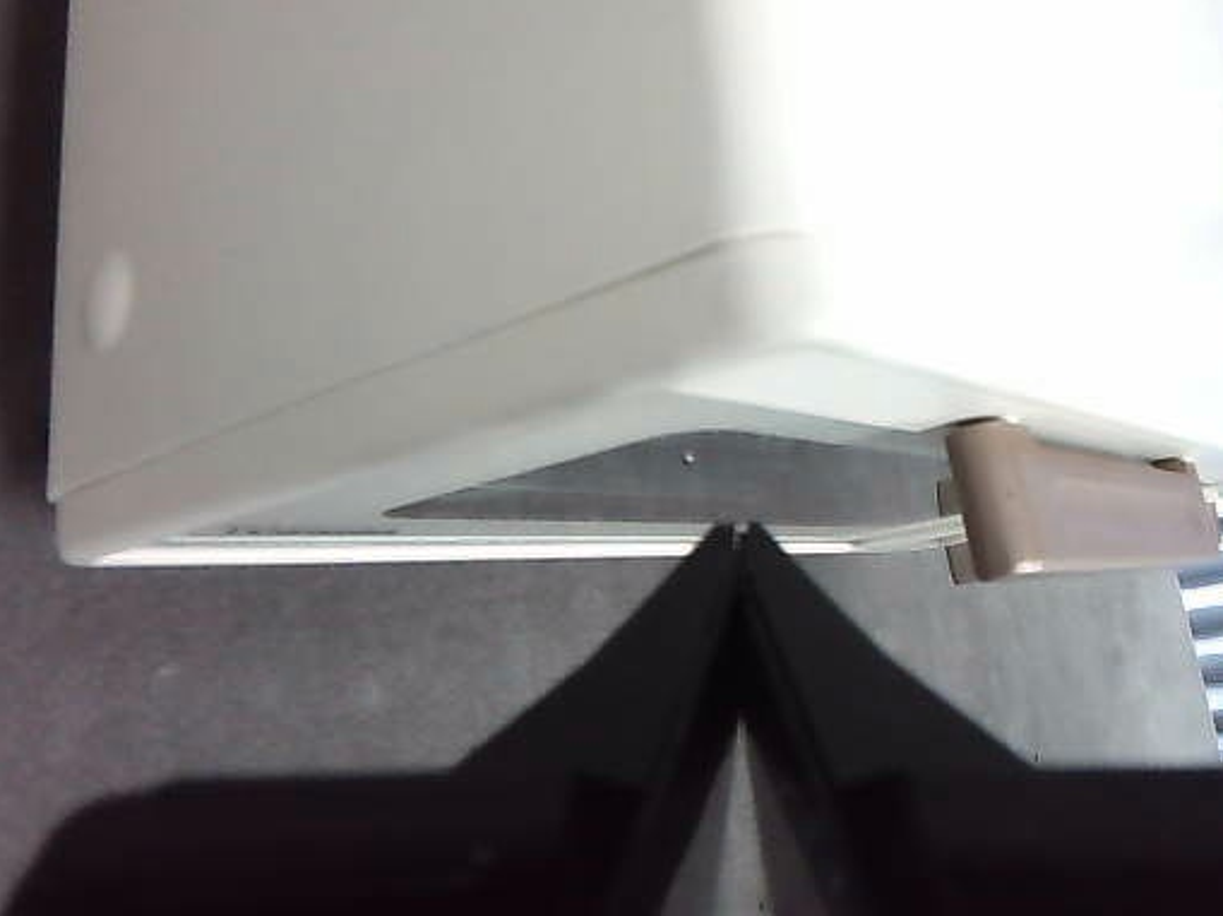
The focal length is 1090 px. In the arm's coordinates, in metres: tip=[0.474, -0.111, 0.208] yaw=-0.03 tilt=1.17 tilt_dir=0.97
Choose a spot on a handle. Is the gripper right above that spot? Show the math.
Handle: at (1077, 506)
Where the gripper would land: (24, 777)
Error right in the picture ≈ 0.100 m
Error up in the picture ≈ 0.042 m
Picture right, in the arm's axes = (cos(yaw), sin(yaw)) = (cos(-0.03), sin(-0.03)) = (1.000, -0.030)
Picture up, in the arm's axes = (-sin(yaw), cos(yaw)) = (0.030, 1.000)
Move = error right × picture right + error up × picture up = 0.100 × (1.000, -0.030) + 0.042 × (0.030, 1.000) = (0.101, 0.039) m
Goal = tip + move = (0.474, -0.111) + (0.101, 0.039) = (0.575, -0.072) m
Distance to move = √(0.101² + 0.039²) = 0.108 m
Lined up (within 0.02 m)? 0.108 ≥ 0.02, so no
